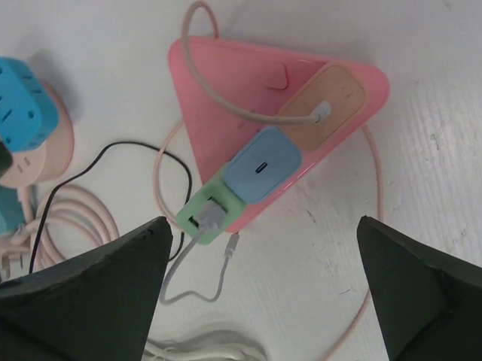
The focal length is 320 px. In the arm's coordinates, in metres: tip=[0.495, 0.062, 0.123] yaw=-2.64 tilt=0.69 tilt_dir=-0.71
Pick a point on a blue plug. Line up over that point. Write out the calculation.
Blue plug: pixel (10, 98)
Where the gripper would land: (291, 183)
Gap right in the picture: about -0.220 m
Gap up in the picture: about 0.054 m
Picture right, in the arm's axes = (cos(yaw), sin(yaw)) = (cos(-2.64), sin(-2.64)) = (-0.877, -0.481)
Picture up, in the arm's axes = (-sin(yaw), cos(yaw)) = (0.481, -0.877)
Move = gap right * picture right + gap up * picture up = -0.220 * (-0.877, -0.481) + 0.054 * (0.481, -0.877) = (0.219, 0.058) m
Goal = tip + move = (0.495, 0.062) + (0.219, 0.058) = (0.714, 0.120) m
Distance to move = sqrt(0.219^2 + 0.058^2) = 0.227 m
Already lined up (within 0.02 m)? 0.227 >= 0.02, so no
